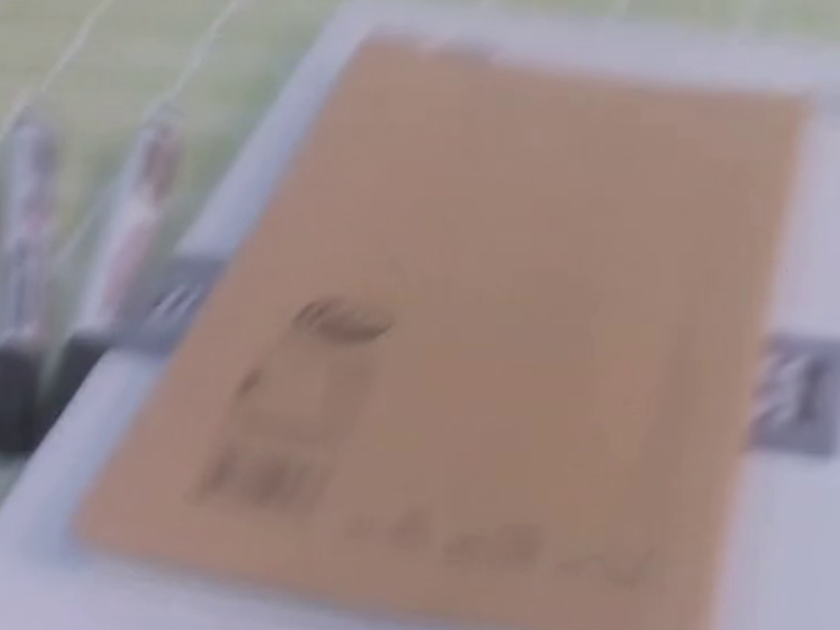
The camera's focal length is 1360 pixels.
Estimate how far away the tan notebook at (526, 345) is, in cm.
35.1
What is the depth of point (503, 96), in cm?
42.0
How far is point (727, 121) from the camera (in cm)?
41.1
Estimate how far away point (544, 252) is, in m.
0.370
